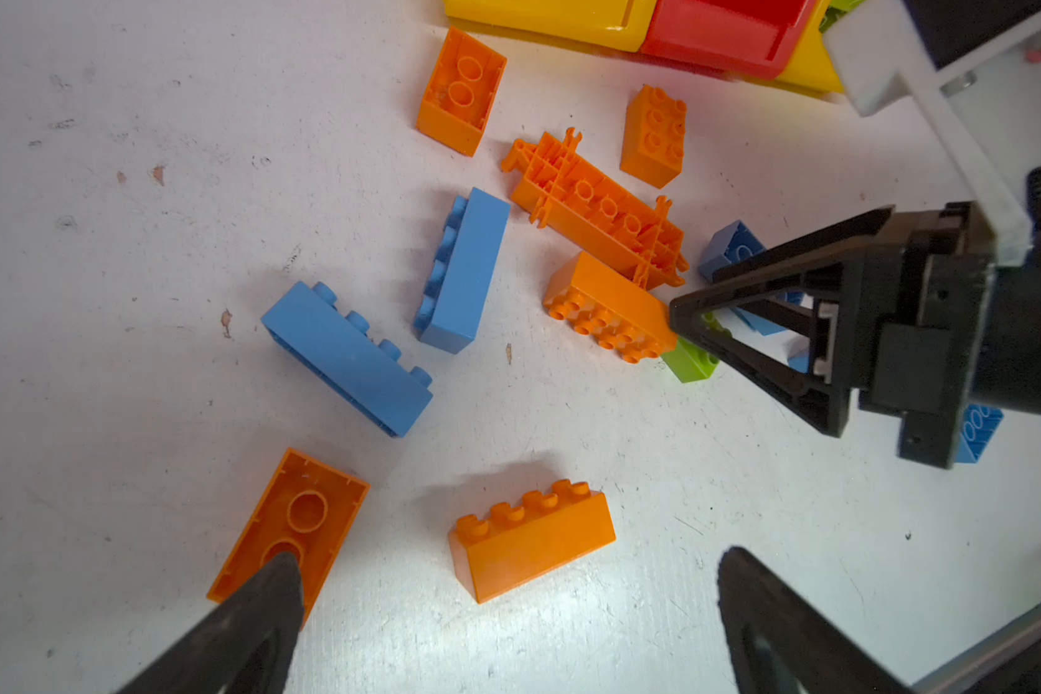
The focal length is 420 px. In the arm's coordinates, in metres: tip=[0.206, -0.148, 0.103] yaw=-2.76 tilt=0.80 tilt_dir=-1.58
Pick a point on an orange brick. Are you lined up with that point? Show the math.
Orange brick: at (533, 541)
Spot straight below the gripper: (417, 524)
Offset right in the picture ≈ 0.039 m
Offset up in the picture ≈ -0.004 m
Picture right, in the arm's axes = (cos(yaw), sin(yaw)) = (cos(-2.76), sin(-2.76)) = (-0.928, -0.372)
Picture up, in the arm's axes = (-sin(yaw), cos(yaw)) = (0.372, -0.928)
Move = offset right * picture right + offset up * picture up = 0.039 * (-0.928, -0.372) + (-0.004) * (0.372, -0.928) = (-0.038, -0.011) m
New position = tip + move = (0.206, -0.148) + (-0.038, -0.011) = (0.168, -0.159) m
Distance to move = sqrt((-0.038)^2 + (-0.011)^2) = 0.040 m
Lined up (within 0.02 m)? 0.040 >= 0.02, so no
